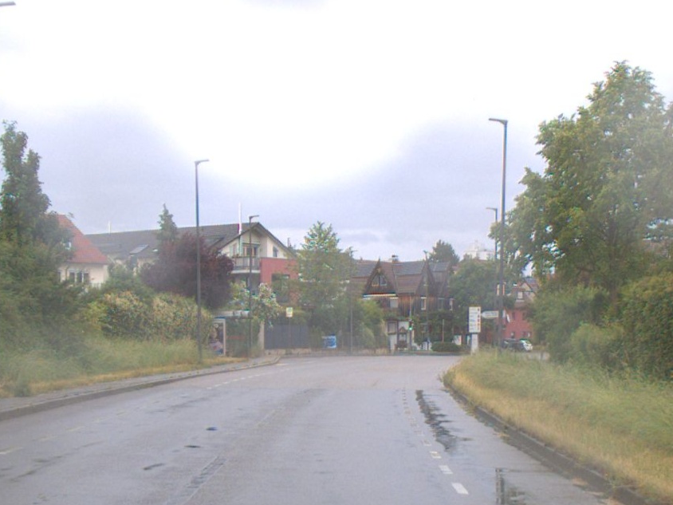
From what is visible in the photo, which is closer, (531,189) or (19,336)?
(19,336)

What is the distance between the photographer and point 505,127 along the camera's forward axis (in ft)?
139

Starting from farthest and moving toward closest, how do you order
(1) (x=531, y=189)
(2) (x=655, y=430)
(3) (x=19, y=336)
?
(1) (x=531, y=189)
(3) (x=19, y=336)
(2) (x=655, y=430)

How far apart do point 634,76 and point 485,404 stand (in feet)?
94.9

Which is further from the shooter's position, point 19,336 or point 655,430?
point 19,336

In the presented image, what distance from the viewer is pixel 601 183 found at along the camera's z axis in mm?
51351

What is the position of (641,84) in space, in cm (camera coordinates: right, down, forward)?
(1244, -649, 5289)

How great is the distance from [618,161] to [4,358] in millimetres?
27291

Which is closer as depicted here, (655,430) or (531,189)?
(655,430)

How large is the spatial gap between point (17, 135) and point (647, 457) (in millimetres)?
33701

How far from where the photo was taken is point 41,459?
49.5 feet

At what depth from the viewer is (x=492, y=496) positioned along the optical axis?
1262 centimetres

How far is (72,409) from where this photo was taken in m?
25.1

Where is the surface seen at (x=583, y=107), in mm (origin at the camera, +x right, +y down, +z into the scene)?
(10141, -5664, 53335)

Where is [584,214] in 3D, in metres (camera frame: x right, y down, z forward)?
(9.65, -1.40, 50.14)

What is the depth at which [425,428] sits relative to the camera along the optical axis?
2189 centimetres

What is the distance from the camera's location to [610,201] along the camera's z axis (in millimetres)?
50677

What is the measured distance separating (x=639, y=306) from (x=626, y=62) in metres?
21.5

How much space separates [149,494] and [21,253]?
28338mm

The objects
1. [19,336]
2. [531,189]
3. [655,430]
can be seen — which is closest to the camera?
[655,430]

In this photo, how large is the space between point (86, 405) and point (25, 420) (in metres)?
4.13

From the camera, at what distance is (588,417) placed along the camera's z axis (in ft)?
61.5

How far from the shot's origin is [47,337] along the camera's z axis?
38.3m
